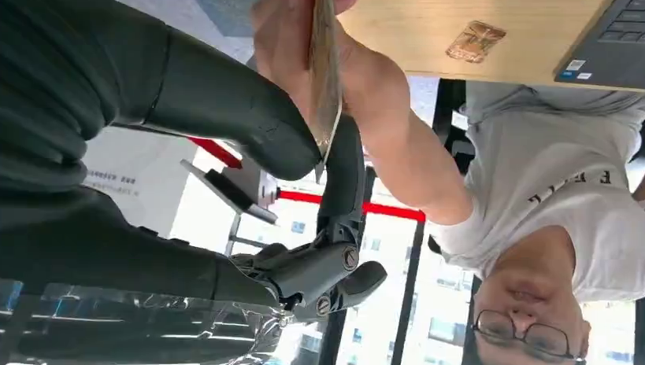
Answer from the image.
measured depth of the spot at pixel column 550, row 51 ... 50 centimeters
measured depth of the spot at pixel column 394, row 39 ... 57 centimeters
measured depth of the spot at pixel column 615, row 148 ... 76 centimeters
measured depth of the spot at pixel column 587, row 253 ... 62 centimeters
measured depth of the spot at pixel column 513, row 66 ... 56 centimeters
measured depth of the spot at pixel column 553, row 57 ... 51 centimeters
